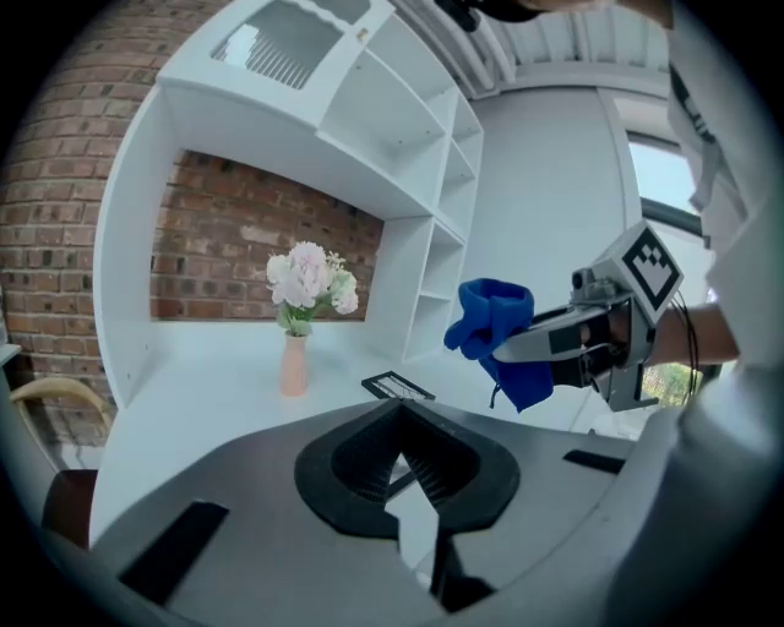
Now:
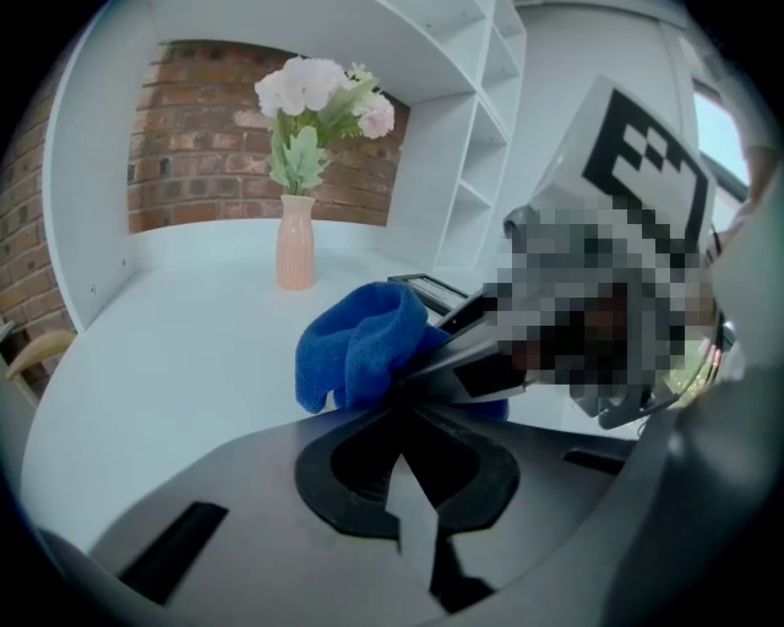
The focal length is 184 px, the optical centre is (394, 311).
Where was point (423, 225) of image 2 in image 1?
[393, 326]
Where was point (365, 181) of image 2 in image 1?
hidden
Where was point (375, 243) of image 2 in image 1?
[356, 339]
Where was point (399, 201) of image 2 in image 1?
[375, 302]
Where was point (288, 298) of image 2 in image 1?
[290, 404]
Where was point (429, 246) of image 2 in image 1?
[398, 343]
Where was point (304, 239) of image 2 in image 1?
[301, 363]
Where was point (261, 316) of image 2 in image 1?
[275, 420]
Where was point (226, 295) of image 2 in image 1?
[244, 399]
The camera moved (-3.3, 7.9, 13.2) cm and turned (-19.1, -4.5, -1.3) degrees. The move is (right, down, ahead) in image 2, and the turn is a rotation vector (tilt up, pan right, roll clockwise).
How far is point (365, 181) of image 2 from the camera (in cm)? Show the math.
In image 1: hidden, so can't triangulate
Depth by eye: about 53.9 cm
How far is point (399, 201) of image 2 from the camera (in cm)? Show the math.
In image 1: (375, 302)
Lens distortion: too large to triangulate
Depth by eye: about 52.2 cm
